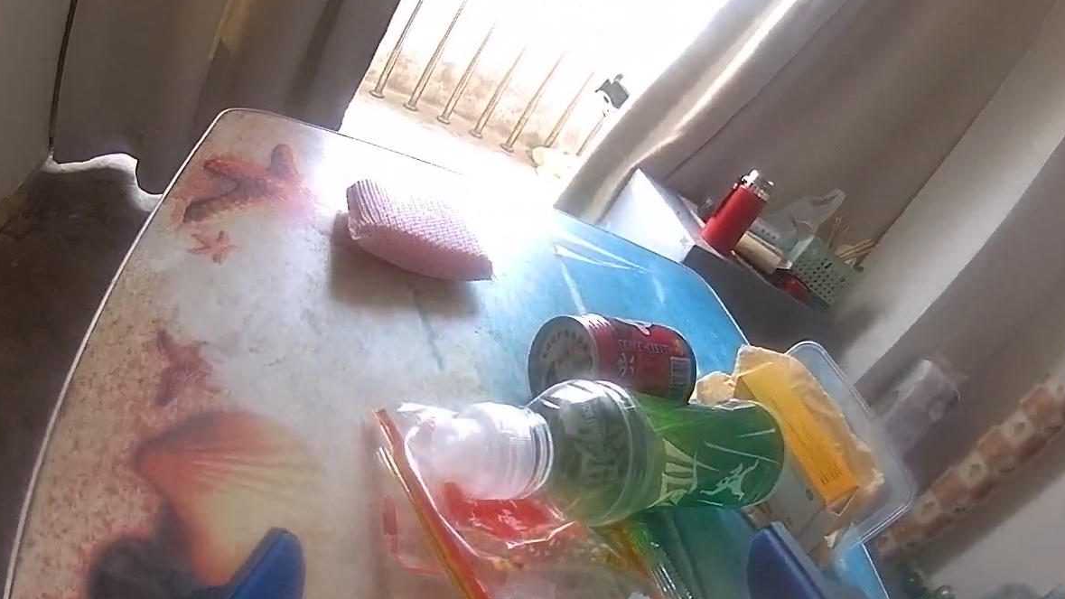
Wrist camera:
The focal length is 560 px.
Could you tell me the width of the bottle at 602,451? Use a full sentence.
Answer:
For the bottle at 602,451, the width is 6.5 cm.
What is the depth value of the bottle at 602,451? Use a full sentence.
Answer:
In this image, the depth of the bottle at 602,451 is roughly 24.2 cm.
